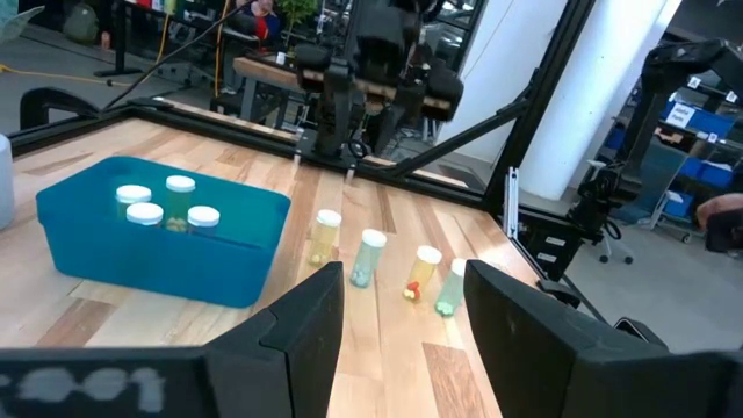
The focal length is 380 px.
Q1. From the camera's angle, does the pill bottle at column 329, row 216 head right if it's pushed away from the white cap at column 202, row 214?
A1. Yes.

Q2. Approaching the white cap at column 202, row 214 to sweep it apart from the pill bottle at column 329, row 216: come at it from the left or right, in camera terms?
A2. Right.

